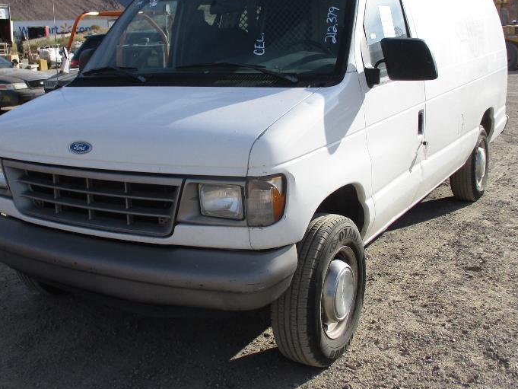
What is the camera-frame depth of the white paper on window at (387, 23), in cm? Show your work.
Opposite edges: (384, 5), (389, 37)
Actual size across the view ≈ 21.4 cm
Size in pixels = √((389 − 384)² + (37 − 5)²) = 32 px
Focal length ≈ 600 px
Distance = focal length × actual size / size in pixels = 600 × 21.4 / 32 = 401.2 cm
